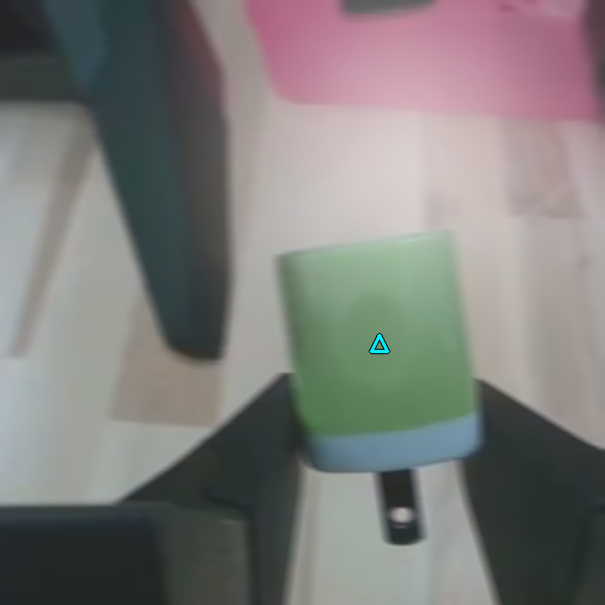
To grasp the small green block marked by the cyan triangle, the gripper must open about 2.5 centimetres.
